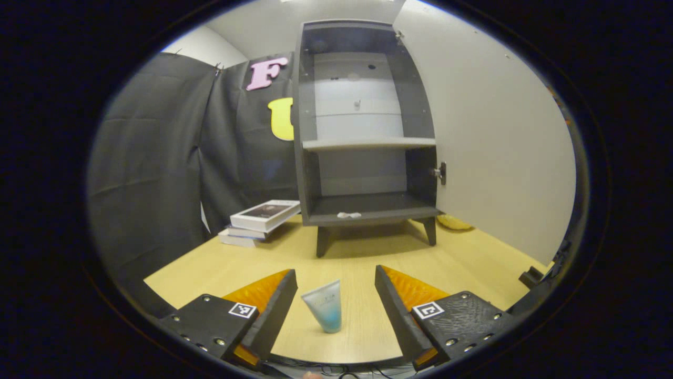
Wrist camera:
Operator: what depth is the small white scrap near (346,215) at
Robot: About 28.0 cm
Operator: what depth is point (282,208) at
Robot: About 40.1 cm
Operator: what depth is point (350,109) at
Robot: About 42.2 cm
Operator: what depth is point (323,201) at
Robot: About 38.3 cm
